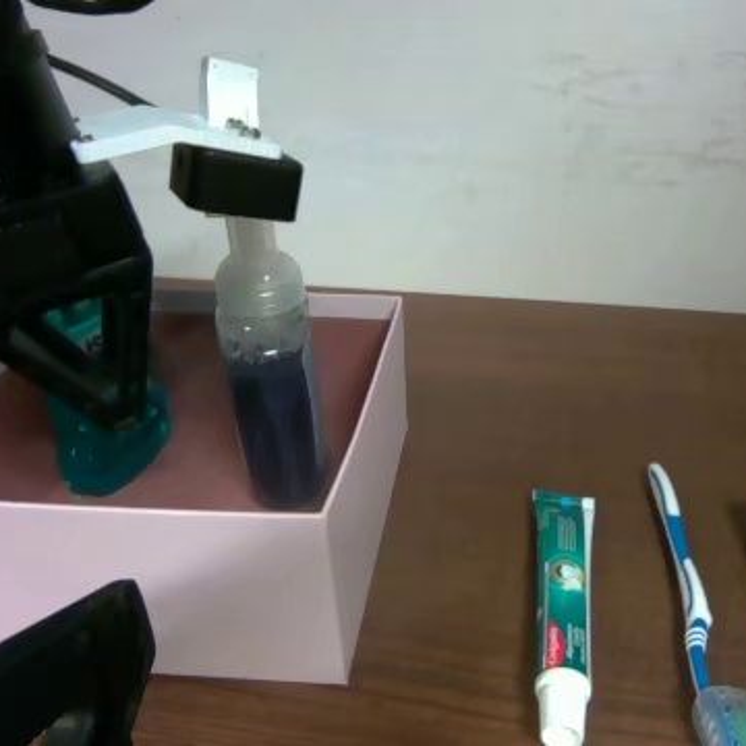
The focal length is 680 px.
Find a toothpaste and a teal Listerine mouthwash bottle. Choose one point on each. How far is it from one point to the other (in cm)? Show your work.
Toothpaste: pixel (564, 510), depth ≈ 35.5 cm
Teal Listerine mouthwash bottle: pixel (108, 454), depth ≈ 36.4 cm
Offset in the image plane ≈ 24.8 cm
Depth offset = 36.4 − 35.5 = 0.9 cm
Straight-line distance = √(offset in the image plane² + depth offset²) = √(24.8² + 0.9²) = 24.8 cm
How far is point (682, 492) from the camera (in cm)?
39.1
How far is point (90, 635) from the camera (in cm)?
8.1
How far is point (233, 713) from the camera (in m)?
0.266
